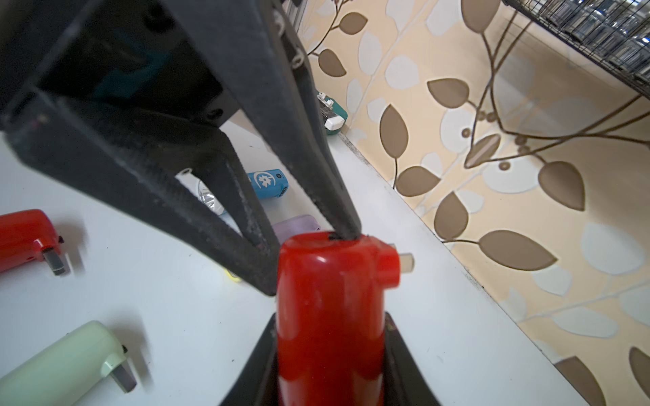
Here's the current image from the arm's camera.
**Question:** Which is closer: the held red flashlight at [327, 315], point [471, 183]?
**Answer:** the held red flashlight at [327, 315]

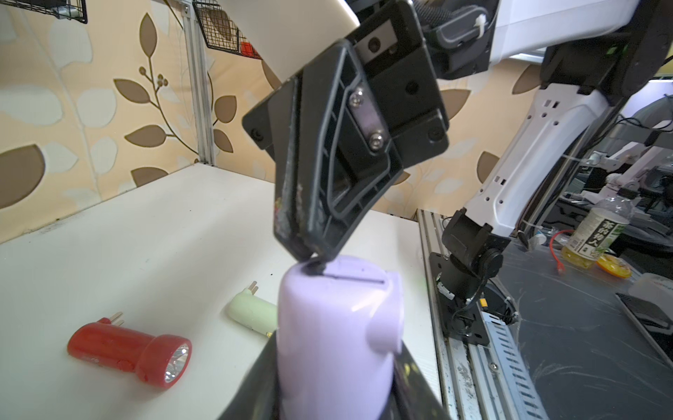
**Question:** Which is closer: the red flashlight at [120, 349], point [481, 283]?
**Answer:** the red flashlight at [120, 349]

